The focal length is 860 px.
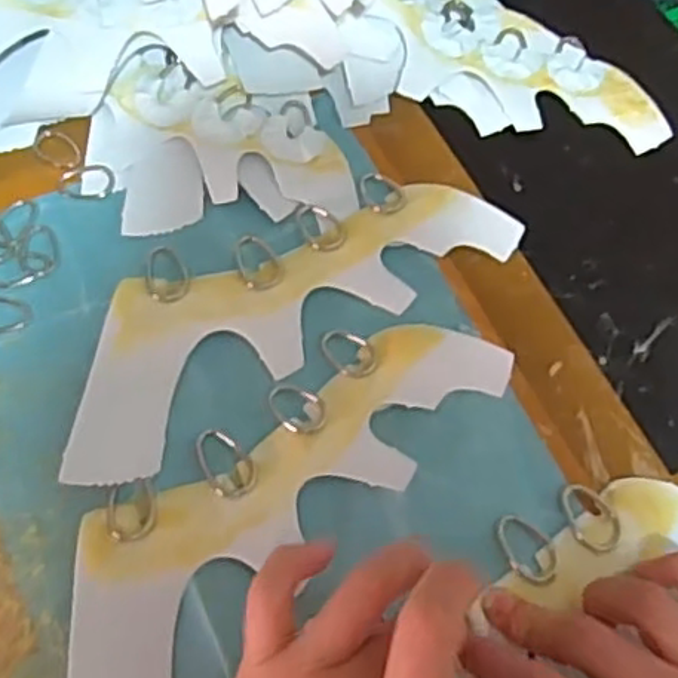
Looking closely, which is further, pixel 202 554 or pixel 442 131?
pixel 442 131

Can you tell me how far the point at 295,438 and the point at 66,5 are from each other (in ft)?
0.831

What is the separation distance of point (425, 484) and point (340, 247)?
0.118 meters

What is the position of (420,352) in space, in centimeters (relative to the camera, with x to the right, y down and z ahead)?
(3.7, 0.5, 39.6)

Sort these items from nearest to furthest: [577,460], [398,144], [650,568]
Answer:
1. [650,568]
2. [577,460]
3. [398,144]

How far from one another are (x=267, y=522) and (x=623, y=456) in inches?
6.22

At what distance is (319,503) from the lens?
37.5 cm

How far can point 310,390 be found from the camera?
39.2 centimetres

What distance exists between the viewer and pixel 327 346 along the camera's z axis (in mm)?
402

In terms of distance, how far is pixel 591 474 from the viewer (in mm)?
387

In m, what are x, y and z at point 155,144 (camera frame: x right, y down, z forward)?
(-0.097, -0.102, 0.437)

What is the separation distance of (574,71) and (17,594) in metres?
0.379

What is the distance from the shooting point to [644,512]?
1.240 ft

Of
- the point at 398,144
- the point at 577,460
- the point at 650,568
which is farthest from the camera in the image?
the point at 398,144

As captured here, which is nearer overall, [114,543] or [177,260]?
[114,543]

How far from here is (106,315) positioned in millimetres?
404

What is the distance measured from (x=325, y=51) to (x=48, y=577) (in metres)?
0.274

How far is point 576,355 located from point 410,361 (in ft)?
0.261

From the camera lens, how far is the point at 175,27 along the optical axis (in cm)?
42.3

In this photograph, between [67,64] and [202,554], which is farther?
[67,64]

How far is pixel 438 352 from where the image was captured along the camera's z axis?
0.396 m

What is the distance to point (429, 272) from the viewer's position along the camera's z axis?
0.418m

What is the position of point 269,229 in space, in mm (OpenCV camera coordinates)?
(-35, -55, 423)
